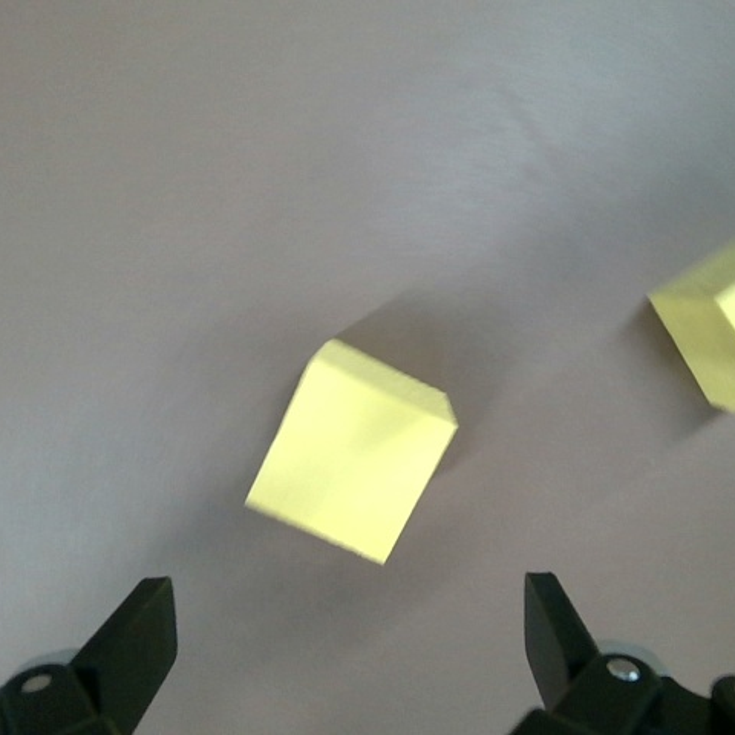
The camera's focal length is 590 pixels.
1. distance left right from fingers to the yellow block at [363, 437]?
0.2 centimetres to the right
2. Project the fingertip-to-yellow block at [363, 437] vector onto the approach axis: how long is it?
6.1 centimetres
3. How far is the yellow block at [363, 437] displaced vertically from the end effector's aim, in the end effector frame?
2.8 centimetres up
